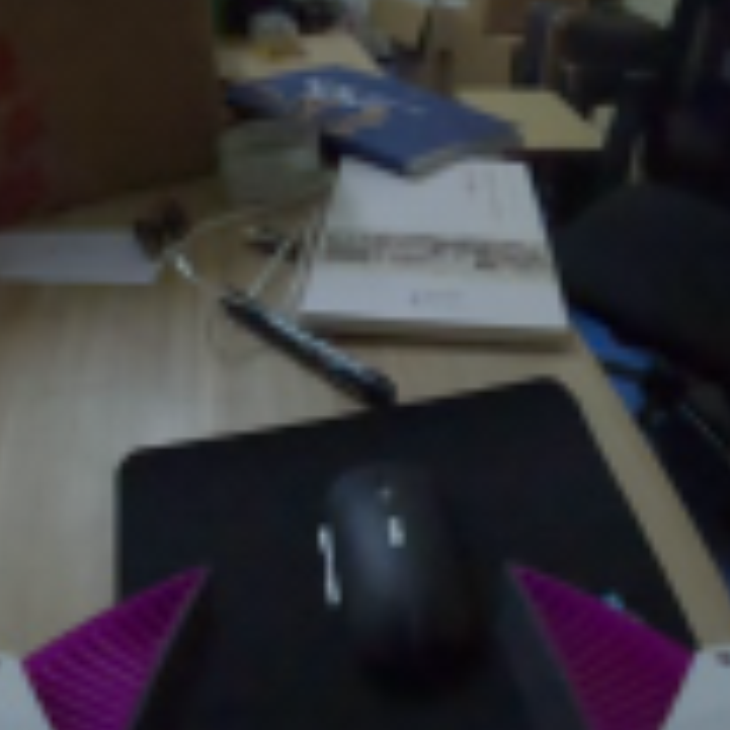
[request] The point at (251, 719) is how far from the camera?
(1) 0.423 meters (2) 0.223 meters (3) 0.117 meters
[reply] 2
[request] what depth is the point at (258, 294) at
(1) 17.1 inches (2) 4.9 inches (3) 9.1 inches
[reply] 1
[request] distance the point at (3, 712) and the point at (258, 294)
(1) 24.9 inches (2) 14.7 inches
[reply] 2
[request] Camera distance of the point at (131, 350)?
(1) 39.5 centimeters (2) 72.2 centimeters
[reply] 1
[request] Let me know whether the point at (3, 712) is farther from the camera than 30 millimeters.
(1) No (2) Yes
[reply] 2
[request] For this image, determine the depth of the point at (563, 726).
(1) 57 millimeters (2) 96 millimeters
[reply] 2
